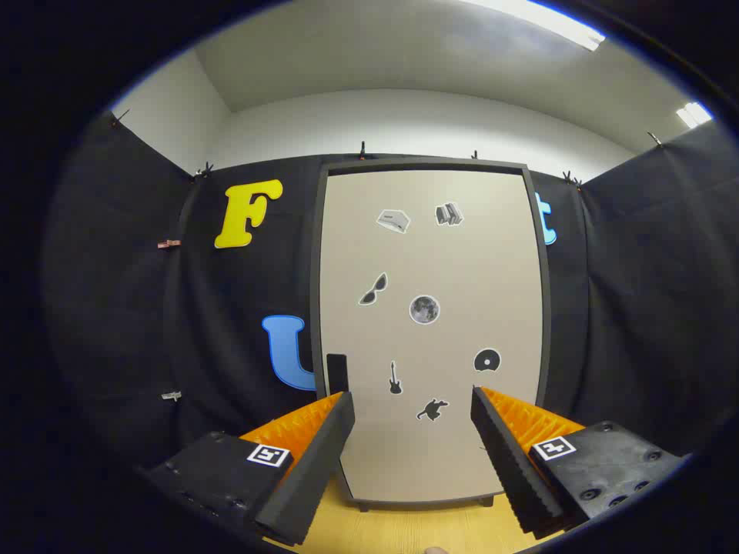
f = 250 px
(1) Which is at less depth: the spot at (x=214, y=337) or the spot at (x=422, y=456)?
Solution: spot at (x=422, y=456)
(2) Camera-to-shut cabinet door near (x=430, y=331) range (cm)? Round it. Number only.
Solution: 33
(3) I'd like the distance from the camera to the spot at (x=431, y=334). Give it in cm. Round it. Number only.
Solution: 33
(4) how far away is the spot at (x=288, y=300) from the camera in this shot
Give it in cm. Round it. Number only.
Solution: 77
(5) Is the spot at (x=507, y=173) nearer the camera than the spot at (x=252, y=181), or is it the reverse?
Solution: spot at (x=507, y=173)
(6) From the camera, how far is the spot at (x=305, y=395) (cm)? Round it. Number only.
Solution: 73
